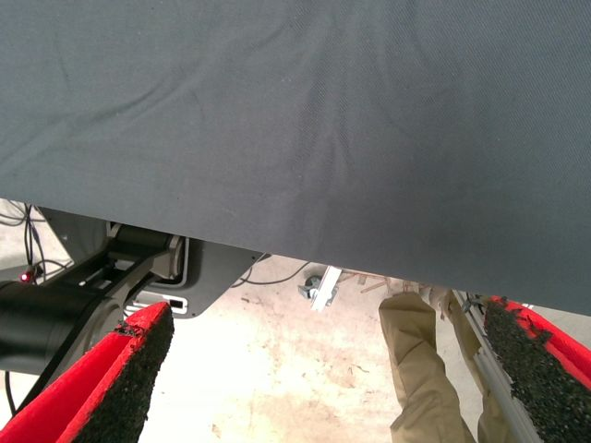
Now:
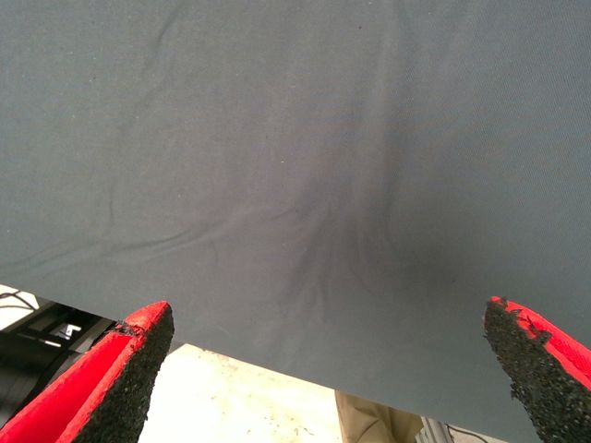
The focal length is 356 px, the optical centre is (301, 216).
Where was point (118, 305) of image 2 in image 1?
[106, 199]
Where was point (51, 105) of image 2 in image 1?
out of view
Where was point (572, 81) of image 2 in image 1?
out of view
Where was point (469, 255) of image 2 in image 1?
[534, 54]
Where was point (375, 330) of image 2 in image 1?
[416, 186]
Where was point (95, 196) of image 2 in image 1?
[39, 51]
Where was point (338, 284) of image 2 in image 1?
[360, 128]
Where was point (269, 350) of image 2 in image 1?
[289, 231]
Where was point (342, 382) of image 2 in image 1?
[382, 261]
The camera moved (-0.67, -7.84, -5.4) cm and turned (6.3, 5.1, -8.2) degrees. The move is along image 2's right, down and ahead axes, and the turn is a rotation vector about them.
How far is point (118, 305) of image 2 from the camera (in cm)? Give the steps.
Same point in image 1: (106, 199)
Lens distortion: small
Without the rotation = (106, 199) rotated by (-6.3, -5.1, 8.2) degrees = (65, 207)
Shift in y = 207 − 305 = -98 px
Pixels from centre = 207 − 216 = -9 px
Depth = (focal length × move down − pixels from centre × move ahead) ÷ shift = (356 × (-7.84) − (-9) × (-5.4)) ÷ (-98) = (-2791.04 − 48.6) ÷ (-98) = -2839.64 ÷ (-98) = 29.0 cm
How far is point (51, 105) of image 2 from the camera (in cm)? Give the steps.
Same point in image 1: out of view, so can't triangulate
Estimated depth ≈ 22.8 cm
